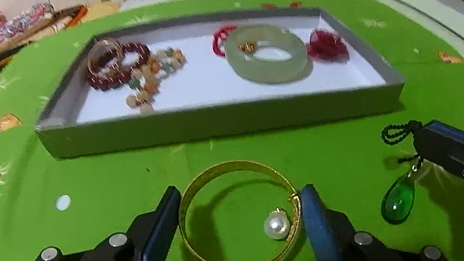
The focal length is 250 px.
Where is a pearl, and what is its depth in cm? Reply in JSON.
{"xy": [276, 225], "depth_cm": 11.8}
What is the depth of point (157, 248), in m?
0.08
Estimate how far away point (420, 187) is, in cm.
13.7
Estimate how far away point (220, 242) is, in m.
0.12
